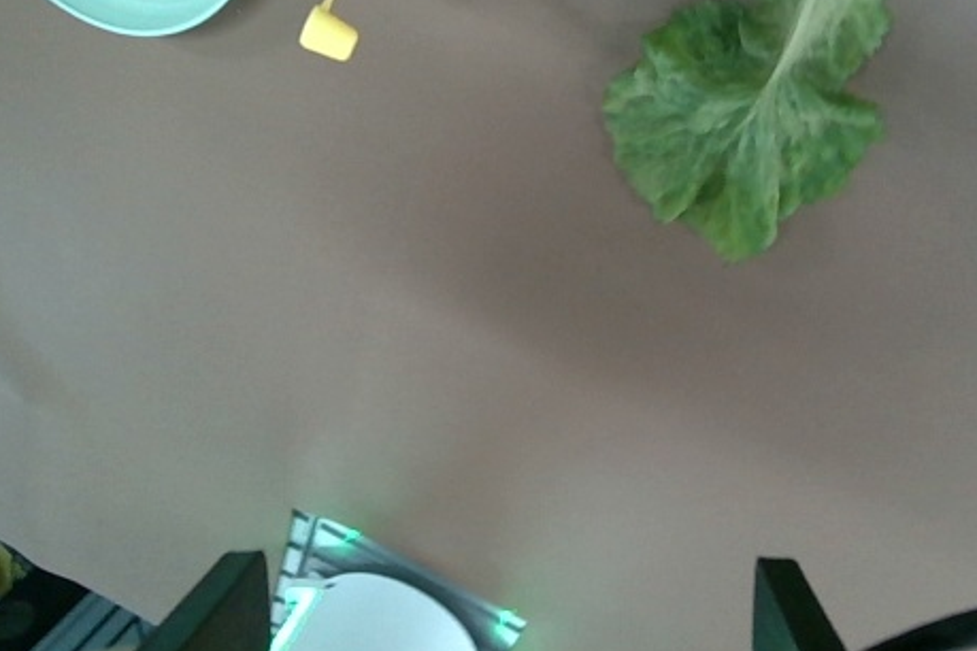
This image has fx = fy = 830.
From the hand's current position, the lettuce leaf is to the right.
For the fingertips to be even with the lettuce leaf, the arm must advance nine inches.
